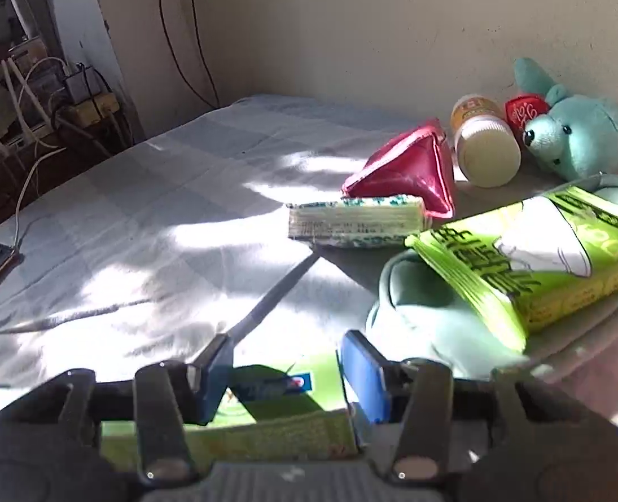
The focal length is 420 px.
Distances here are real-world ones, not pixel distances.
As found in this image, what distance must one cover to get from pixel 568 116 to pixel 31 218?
0.56 m

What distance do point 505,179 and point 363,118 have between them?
0.692 feet

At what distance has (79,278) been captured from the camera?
12.05 inches

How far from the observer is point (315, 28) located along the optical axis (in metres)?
0.47

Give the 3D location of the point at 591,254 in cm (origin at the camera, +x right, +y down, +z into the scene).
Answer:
(13.2, 0.2, 16.4)

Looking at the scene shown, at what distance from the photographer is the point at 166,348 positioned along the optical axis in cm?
23.0

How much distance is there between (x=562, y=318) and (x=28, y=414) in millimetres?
193

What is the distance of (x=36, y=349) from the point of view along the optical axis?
0.810 ft

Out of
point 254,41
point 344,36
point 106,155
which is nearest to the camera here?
point 344,36

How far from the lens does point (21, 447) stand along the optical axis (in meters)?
0.05

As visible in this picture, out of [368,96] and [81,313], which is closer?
[81,313]

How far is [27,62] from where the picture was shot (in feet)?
2.14

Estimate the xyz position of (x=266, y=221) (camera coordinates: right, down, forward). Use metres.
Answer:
(-0.032, -0.022, 0.317)

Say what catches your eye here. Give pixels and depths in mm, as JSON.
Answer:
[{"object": "red pouch", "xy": [411, 175], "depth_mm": 246}, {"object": "bottle", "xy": [485, 141], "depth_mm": 288}, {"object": "tissue pack", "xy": [355, 225], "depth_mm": 225}, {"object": "teal plush", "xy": [575, 135], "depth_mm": 261}, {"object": "green snack bag", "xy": [541, 259], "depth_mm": 169}]

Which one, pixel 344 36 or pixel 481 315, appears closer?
pixel 481 315

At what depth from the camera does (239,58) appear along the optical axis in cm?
61.0

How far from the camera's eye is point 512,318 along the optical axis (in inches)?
5.91

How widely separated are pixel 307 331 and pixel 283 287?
0.135ft
